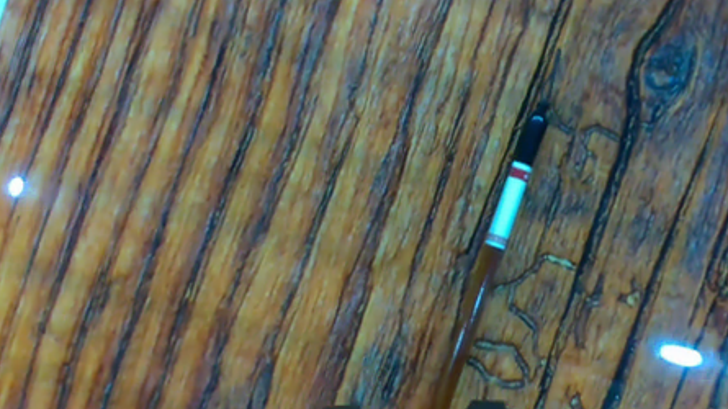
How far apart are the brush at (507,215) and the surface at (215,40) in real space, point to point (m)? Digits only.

0.148

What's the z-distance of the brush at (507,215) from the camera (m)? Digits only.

0.306

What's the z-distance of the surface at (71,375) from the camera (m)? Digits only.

0.322

